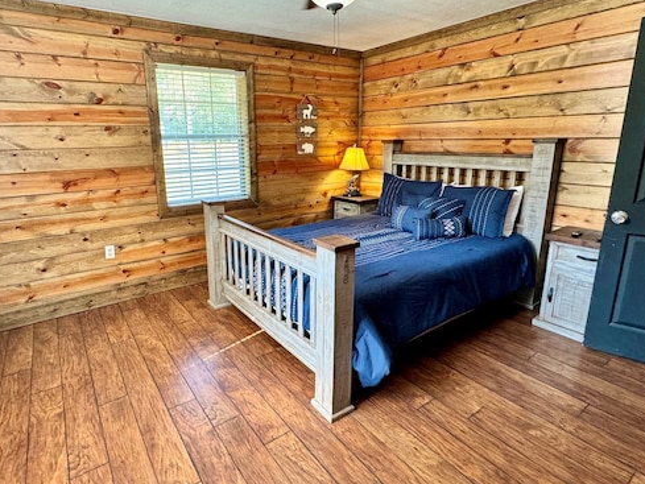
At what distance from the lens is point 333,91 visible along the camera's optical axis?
165 inches

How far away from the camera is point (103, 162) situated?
2.86 m

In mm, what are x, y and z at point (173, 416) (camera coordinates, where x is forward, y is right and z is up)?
(1921, -787, -905)

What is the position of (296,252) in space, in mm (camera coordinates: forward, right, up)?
(2016, -153, -52)

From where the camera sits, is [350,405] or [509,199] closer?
[350,405]

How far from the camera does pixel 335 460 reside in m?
1.73

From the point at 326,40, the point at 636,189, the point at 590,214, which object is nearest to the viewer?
the point at 636,189

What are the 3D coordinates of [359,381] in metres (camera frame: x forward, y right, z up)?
(2.19, 0.20, -0.79)

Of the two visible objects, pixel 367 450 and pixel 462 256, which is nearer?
pixel 367 450

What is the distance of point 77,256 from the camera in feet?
9.48

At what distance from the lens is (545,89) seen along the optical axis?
3042 millimetres

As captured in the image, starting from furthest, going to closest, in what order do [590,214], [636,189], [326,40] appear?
[326,40] > [590,214] > [636,189]

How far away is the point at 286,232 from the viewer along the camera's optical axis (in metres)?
3.12

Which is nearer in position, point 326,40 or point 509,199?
point 509,199

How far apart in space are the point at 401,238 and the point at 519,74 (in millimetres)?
1680

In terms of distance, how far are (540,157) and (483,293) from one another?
3.91 ft

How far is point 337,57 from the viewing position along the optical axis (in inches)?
163

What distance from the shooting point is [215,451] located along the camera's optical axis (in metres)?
1.73

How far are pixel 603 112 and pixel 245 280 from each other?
2.82 meters

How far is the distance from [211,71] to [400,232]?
2261 mm

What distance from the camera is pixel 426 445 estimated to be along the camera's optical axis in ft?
6.05

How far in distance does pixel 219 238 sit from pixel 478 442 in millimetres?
2107

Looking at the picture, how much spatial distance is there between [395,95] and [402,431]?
3.39 metres
